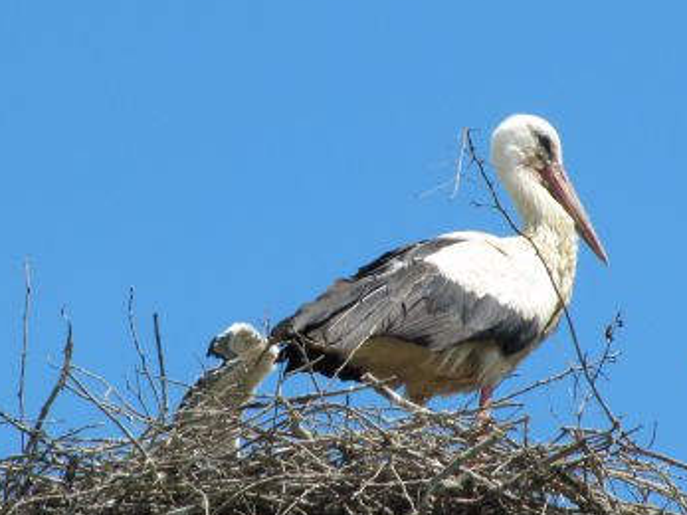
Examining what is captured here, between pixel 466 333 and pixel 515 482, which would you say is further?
pixel 466 333

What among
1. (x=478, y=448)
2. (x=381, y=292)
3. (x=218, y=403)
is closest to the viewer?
(x=478, y=448)

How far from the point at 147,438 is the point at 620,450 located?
1.41 m

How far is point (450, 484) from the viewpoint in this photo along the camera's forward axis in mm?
12067

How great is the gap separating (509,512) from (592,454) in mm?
295

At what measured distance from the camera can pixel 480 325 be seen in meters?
17.4

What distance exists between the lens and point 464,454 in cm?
1180

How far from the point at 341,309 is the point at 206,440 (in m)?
3.96

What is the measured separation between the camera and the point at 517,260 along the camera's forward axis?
59.7 ft

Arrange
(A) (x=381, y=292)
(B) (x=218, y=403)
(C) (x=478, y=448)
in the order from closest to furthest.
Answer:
(C) (x=478, y=448) < (B) (x=218, y=403) < (A) (x=381, y=292)

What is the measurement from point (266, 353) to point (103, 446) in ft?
10.6

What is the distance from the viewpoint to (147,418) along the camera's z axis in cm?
1278

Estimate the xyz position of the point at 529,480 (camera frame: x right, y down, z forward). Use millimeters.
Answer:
(537, 643, 12340)

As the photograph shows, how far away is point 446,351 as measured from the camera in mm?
17482

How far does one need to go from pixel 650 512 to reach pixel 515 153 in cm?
709

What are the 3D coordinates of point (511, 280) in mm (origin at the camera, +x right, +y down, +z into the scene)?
(703, 95, 17872)

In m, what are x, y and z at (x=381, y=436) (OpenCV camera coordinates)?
(0.11, 0.53, 12.71)

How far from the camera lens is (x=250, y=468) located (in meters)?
12.6

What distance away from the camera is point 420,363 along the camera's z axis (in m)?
17.6

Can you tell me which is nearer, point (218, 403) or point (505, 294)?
point (218, 403)

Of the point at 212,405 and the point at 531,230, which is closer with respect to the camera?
the point at 212,405

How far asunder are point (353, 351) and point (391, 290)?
50.6 inches

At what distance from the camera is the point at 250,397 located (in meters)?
15.2
